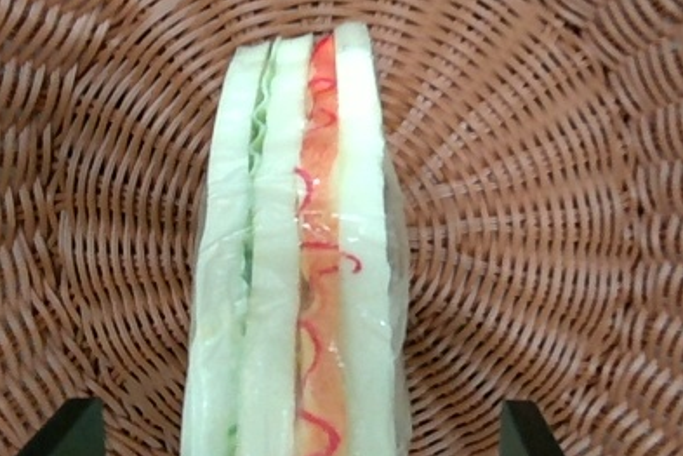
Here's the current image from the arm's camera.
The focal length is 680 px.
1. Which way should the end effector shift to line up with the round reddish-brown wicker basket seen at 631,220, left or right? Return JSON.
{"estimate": "right"}
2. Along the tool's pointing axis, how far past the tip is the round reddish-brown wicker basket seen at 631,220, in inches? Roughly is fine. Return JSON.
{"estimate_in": 3}
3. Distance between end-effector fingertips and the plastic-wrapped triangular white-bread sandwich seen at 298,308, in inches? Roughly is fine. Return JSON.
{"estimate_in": 1}
